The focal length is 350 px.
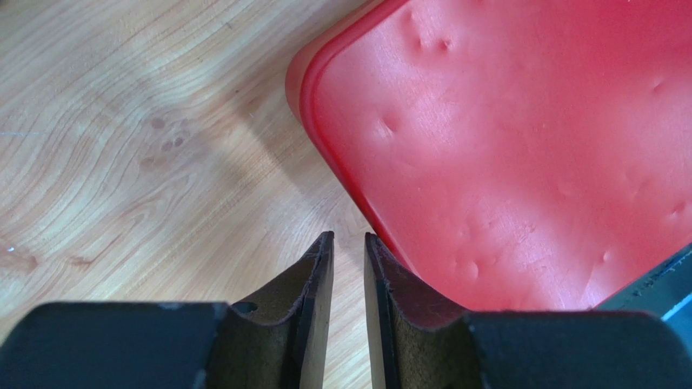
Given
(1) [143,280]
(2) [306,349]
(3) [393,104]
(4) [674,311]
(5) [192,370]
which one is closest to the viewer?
(5) [192,370]

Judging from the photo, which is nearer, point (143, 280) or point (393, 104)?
point (393, 104)

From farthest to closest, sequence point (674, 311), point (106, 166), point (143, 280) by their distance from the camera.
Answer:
point (674, 311)
point (143, 280)
point (106, 166)

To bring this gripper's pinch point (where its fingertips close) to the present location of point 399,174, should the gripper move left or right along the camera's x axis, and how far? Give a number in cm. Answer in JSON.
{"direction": "right", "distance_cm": 2.0}

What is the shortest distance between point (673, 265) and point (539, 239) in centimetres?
23.3

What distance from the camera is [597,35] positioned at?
0.150 meters

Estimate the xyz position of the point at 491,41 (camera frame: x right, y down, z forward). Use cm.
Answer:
(5.5, -6.1, 13.7)

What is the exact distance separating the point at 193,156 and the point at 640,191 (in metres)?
0.223

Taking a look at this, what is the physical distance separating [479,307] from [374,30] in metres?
0.135

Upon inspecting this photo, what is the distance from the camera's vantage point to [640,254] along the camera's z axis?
7.41 inches

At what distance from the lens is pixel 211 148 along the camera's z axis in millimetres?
166

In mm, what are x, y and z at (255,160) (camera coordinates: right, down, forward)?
(-47, -19, 173)

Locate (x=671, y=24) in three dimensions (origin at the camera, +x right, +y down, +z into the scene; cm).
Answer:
(14.1, -7.6, 15.3)

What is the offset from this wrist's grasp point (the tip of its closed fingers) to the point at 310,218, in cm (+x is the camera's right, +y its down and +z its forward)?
(-2.2, -0.8, 4.4)

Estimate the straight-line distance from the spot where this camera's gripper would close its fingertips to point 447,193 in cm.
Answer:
4.7

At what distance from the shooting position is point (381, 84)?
12.9 centimetres

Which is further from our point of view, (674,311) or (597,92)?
(674,311)

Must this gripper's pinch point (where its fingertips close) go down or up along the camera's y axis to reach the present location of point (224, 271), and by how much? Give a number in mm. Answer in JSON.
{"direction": "down", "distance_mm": 21}

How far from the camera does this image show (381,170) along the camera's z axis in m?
0.139

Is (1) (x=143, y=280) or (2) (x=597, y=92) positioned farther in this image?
(1) (x=143, y=280)

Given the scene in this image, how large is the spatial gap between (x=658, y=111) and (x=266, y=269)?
213 mm

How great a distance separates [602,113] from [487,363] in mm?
176

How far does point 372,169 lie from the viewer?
0.138 metres

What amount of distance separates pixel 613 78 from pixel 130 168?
223mm

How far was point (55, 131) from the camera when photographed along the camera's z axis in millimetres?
146

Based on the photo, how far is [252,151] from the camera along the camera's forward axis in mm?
172

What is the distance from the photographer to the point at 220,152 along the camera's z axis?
0.167 m
